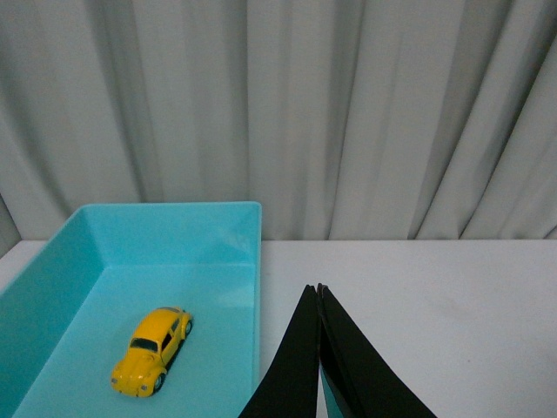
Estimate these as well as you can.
The distance from the camera to the turquoise box at pixel (244, 228) is four hundred eighty-two millimetres.
The camera is separated from the spot at pixel (379, 47) by three hundred ninety-seven millimetres.
Measured from the camera, the spot at pixel (401, 251) is five hundred fifty-five millimetres away.
The estimated distance from the turquoise box at pixel (244, 228) to the spot at pixel (143, 365) is two hundred twelve millimetres.
The spot at pixel (401, 251) and the spot at pixel (80, 170) are four hundred ninety-seven millimetres apart.
The distance between the lens and the spot at pixel (50, 172) is four hundred ninety-six millimetres.
